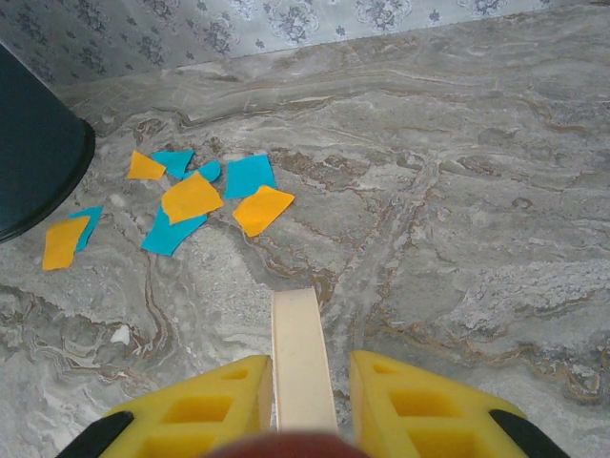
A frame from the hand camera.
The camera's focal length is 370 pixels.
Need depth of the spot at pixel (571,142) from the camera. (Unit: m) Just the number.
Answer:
0.323
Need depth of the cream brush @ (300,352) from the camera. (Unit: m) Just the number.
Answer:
0.153
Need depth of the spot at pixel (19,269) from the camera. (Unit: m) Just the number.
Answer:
0.438
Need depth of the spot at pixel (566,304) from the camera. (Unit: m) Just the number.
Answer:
0.259
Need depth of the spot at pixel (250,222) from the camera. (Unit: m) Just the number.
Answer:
0.376
